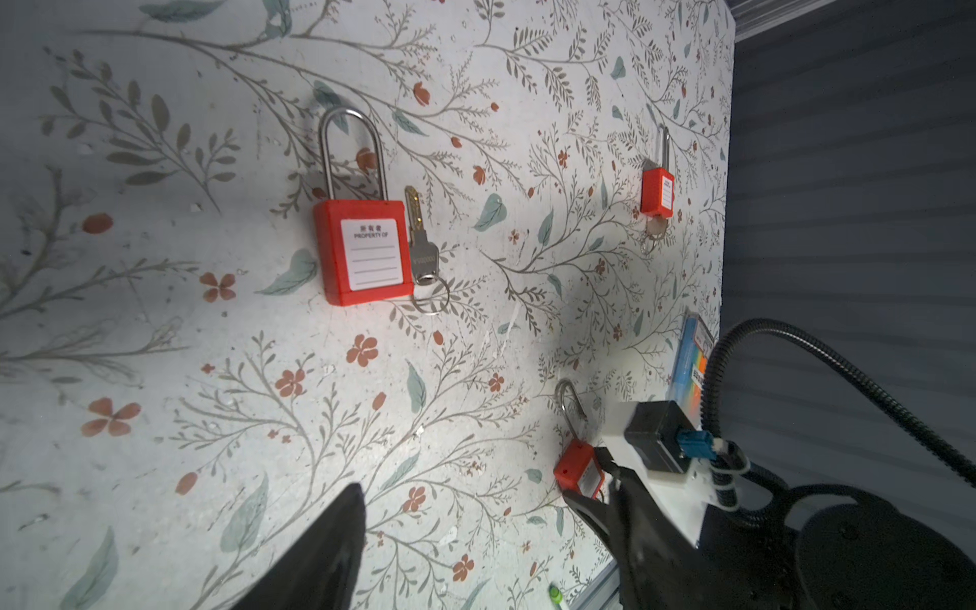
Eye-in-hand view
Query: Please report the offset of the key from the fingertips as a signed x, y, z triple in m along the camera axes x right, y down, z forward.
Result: (-0.039, -0.088, 0.107)
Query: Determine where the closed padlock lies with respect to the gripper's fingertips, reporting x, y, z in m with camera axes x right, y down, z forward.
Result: (-0.057, -0.074, 0.068)
